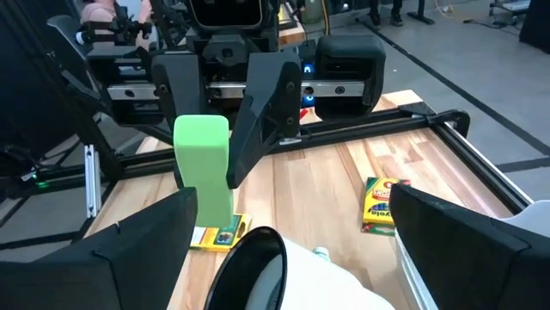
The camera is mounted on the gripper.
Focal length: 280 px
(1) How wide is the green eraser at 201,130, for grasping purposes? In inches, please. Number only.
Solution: 0.8
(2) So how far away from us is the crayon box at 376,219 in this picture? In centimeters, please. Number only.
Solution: 42.6
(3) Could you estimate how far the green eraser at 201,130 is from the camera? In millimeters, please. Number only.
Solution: 110
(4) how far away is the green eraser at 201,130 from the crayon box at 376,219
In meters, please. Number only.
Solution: 0.383
